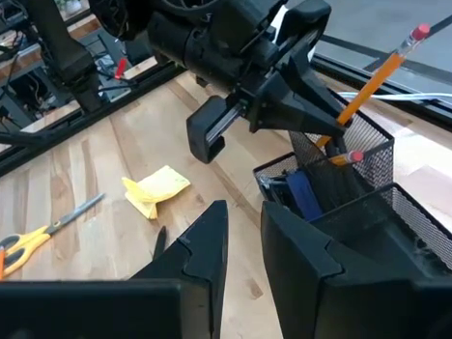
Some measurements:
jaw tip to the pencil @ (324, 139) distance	18.1 cm
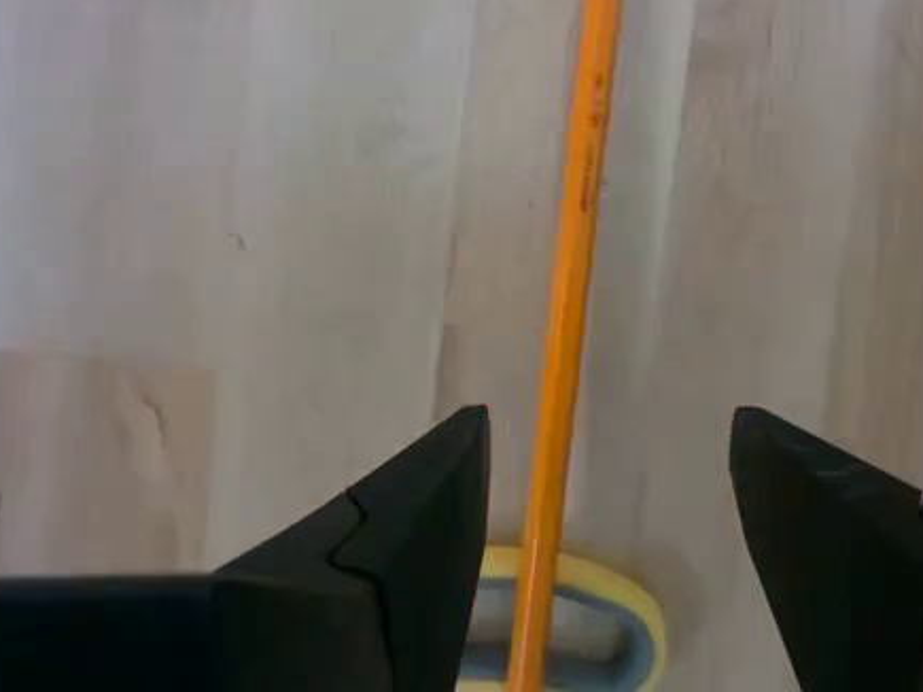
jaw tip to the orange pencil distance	7.9 cm
